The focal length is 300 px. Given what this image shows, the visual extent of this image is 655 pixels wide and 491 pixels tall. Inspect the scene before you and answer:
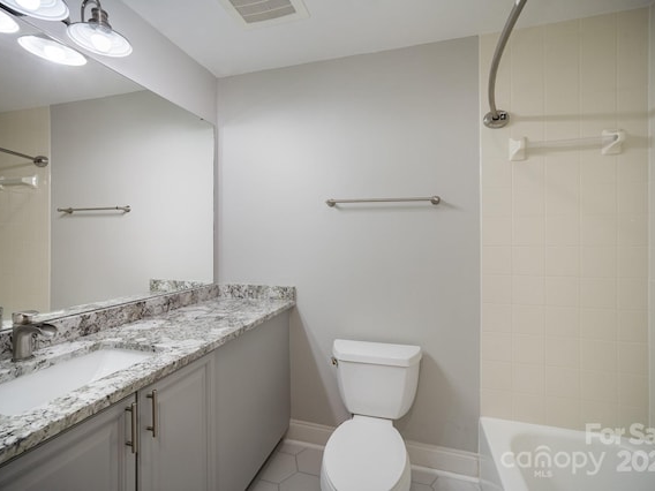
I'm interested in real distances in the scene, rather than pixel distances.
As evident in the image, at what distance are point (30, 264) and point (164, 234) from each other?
601mm

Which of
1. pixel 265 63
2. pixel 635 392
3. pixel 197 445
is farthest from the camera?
pixel 265 63

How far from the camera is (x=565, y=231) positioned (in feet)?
4.55

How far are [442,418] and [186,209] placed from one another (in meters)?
1.86

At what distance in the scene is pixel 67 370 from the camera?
1052mm

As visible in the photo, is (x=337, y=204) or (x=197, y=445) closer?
(x=197, y=445)

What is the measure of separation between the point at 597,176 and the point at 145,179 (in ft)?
7.32

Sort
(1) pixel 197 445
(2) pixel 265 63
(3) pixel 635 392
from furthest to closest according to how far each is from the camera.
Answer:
(2) pixel 265 63 → (3) pixel 635 392 → (1) pixel 197 445

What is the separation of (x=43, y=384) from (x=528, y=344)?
6.42ft

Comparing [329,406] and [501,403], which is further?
[329,406]

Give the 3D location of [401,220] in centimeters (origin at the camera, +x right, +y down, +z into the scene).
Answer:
(41, -14, 162)

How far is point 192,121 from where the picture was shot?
1.80 meters

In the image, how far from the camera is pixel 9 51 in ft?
3.52

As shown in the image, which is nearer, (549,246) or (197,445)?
(197,445)

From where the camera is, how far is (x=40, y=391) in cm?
96

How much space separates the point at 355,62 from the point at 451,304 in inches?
57.2

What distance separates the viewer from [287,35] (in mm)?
1550

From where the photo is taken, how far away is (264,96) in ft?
6.11

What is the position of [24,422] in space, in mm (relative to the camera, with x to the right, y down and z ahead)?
(-641, 376, 651)

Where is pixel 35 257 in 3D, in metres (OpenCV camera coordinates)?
(-1.11, 0.05, 1.17)

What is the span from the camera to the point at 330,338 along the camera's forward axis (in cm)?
175

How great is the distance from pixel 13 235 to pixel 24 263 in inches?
4.3

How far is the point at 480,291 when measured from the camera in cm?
151
